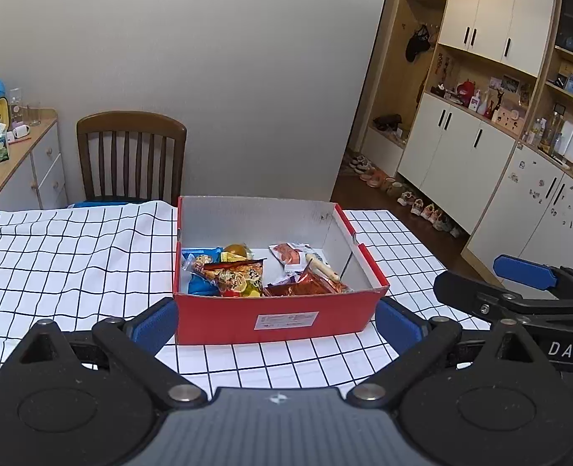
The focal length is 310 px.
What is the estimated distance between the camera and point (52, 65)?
757 millimetres

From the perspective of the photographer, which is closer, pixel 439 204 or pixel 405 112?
pixel 439 204

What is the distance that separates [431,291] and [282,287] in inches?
12.81

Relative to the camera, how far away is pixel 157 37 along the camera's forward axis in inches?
34.20

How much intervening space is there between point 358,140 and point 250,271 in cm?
302.0

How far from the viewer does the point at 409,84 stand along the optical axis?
8.995 ft

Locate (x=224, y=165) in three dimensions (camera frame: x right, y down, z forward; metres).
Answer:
(-0.262, -0.285, 1.281)

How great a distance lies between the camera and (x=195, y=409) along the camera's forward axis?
0.054 m

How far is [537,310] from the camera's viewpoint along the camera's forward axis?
4.46 inches

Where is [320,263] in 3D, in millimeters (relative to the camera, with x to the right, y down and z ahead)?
(51, 46, 477)

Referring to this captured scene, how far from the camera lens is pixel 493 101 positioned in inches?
75.91

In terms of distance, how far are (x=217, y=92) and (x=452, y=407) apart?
1213 mm

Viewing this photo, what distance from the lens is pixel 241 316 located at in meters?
0.358

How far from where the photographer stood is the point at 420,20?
7.842 ft

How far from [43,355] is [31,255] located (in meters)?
0.502

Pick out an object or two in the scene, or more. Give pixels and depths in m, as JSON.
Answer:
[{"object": "checked tablecloth", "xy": [50, 264], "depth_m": 0.412}]

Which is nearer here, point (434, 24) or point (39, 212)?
point (39, 212)

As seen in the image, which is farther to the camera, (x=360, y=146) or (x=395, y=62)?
(x=360, y=146)
